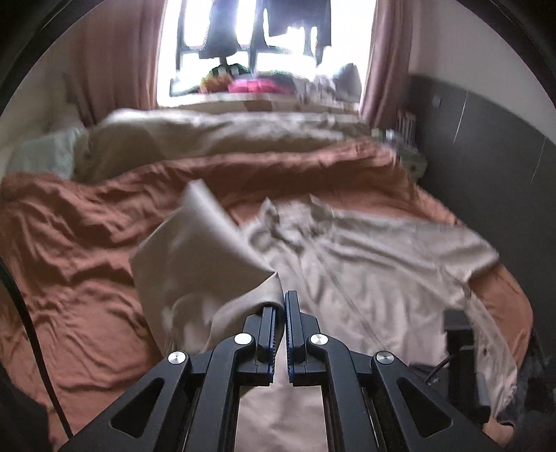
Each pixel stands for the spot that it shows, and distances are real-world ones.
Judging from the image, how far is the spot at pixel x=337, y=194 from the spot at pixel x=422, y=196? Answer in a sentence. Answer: The spot at pixel x=337, y=194 and the spot at pixel x=422, y=196 sit about 43.1 cm from each other.
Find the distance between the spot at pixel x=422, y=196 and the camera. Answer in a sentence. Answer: The distance from the camera to the spot at pixel x=422, y=196 is 74.2 cm.
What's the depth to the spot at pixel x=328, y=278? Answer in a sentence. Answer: Relative to the camera, the spot at pixel x=328, y=278 sits at a depth of 39.3 cm.
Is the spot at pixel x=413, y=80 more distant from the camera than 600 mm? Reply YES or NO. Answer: YES
